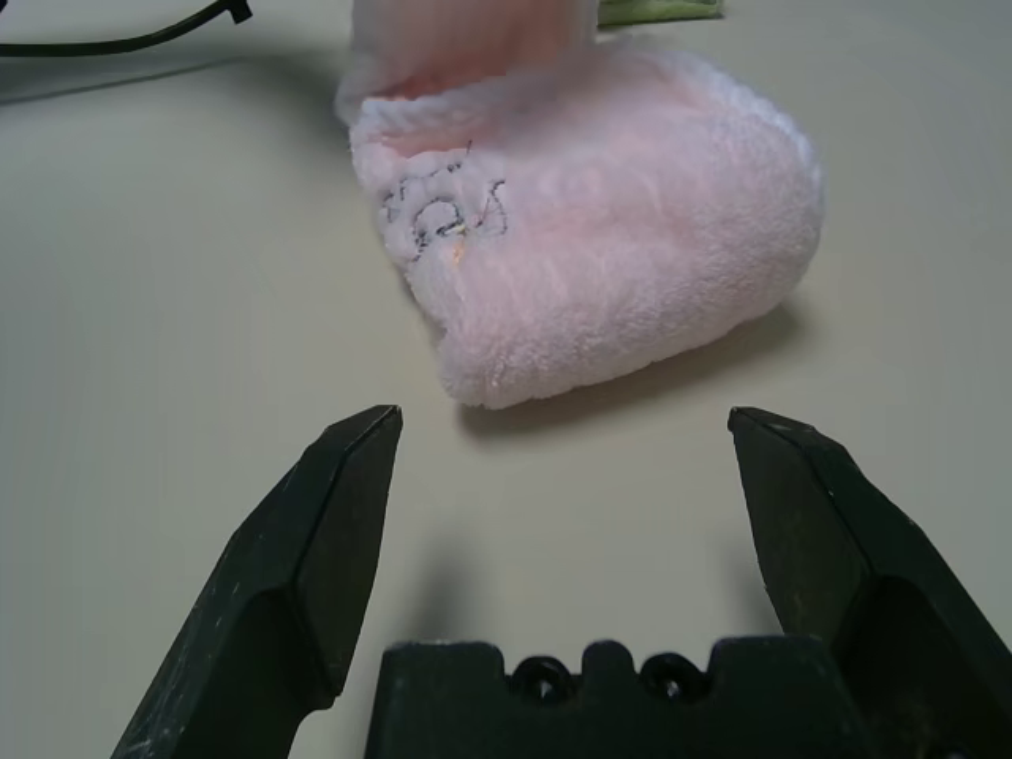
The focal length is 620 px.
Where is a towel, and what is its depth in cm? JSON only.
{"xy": [615, 237], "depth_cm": 18.4}
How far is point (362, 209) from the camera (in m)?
0.244
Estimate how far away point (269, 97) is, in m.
0.299
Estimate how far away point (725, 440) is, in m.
0.183
